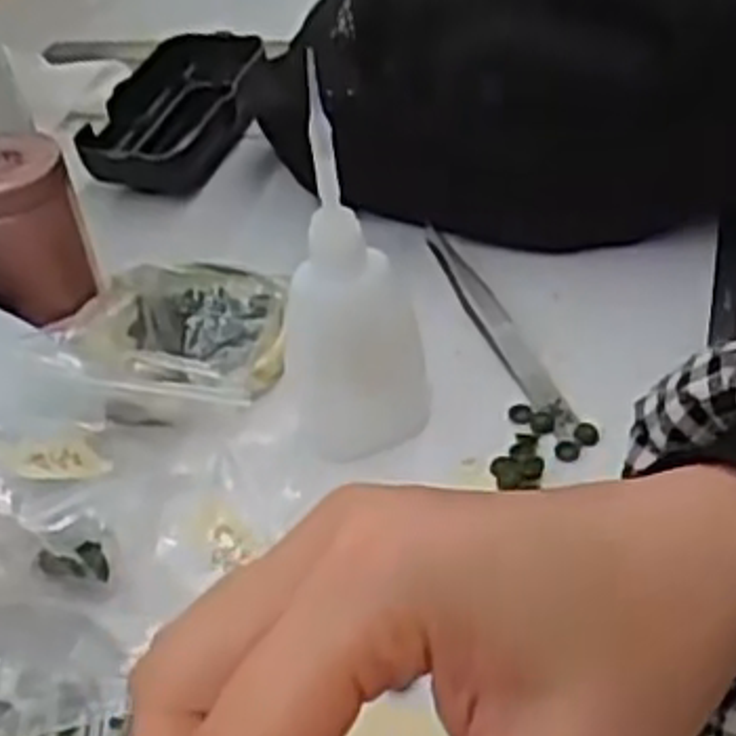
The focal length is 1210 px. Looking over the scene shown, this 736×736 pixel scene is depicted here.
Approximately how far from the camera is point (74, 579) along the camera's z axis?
14.10 inches

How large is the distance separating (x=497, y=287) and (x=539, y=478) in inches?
4.07

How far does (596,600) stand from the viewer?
209 mm

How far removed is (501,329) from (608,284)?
56 millimetres

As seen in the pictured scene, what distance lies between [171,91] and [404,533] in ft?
1.41

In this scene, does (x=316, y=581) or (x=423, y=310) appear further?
(x=423, y=310)

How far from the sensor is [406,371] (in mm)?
384

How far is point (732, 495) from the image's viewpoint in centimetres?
23.6

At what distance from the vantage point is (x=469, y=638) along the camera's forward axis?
204 mm

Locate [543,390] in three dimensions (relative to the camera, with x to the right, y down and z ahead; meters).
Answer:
(0.059, 0.008, 0.405)

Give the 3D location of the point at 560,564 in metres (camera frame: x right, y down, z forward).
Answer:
(0.034, 0.035, 0.210)

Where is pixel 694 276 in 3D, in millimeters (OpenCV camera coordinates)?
(122, -34, 447)

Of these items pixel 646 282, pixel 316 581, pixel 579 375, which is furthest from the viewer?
pixel 646 282

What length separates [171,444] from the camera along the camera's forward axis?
1.309 ft

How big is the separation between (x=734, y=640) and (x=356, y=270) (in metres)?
0.18

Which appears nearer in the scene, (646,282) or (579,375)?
(579,375)

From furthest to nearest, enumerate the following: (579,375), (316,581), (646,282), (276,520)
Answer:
1. (646,282)
2. (579,375)
3. (276,520)
4. (316,581)

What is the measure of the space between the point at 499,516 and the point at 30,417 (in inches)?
8.36

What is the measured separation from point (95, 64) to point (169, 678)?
435 mm

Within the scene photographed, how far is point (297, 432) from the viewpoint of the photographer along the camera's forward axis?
0.39m

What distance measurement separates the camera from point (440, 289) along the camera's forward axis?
1.471 ft

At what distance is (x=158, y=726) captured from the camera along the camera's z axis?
0.736 feet
